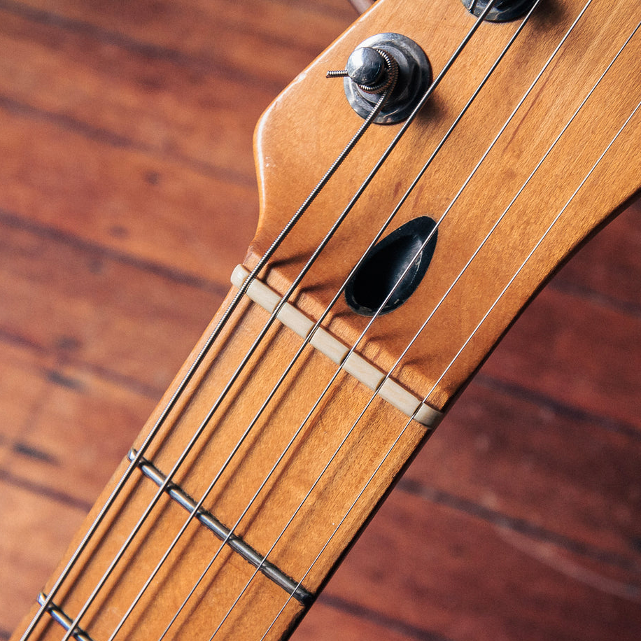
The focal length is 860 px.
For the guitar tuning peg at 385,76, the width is 0.6 in.
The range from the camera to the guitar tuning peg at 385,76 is 5.1 in.
